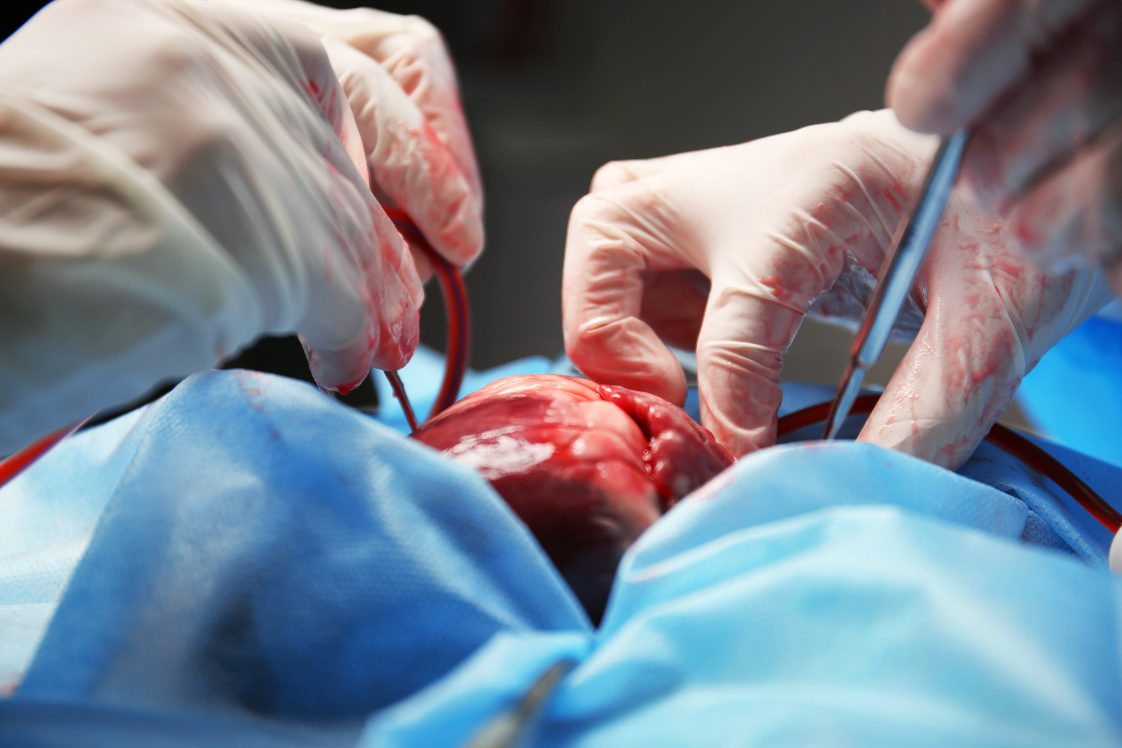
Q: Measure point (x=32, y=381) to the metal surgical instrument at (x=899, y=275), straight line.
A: 19.8 centimeters
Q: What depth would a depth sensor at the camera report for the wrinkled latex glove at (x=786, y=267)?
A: 26.7 centimeters
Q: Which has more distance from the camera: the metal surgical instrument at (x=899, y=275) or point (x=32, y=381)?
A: the metal surgical instrument at (x=899, y=275)
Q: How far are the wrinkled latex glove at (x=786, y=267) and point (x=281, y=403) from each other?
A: 16.3 centimeters
